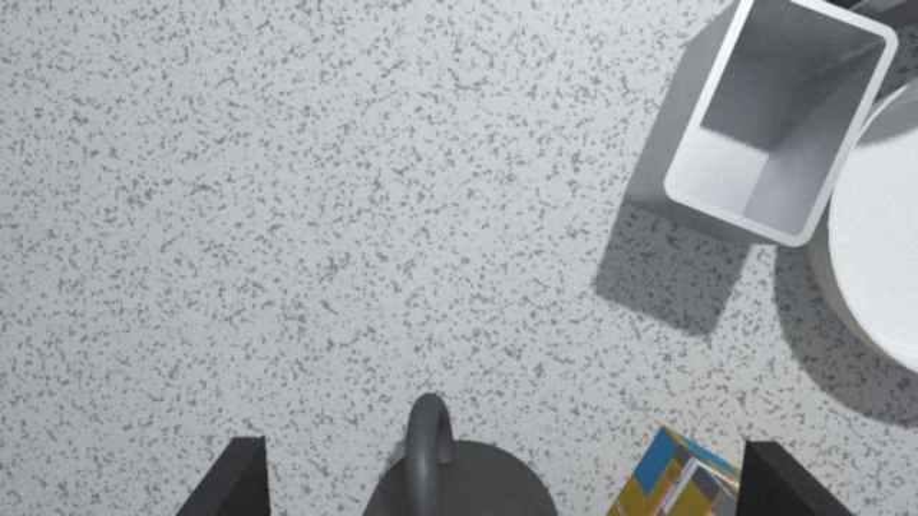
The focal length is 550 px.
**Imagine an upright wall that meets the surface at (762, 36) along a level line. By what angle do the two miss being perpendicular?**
90 degrees

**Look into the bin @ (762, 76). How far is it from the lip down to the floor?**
1.9 inches

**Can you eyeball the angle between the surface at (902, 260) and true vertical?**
90 degrees

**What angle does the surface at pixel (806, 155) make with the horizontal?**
90 degrees

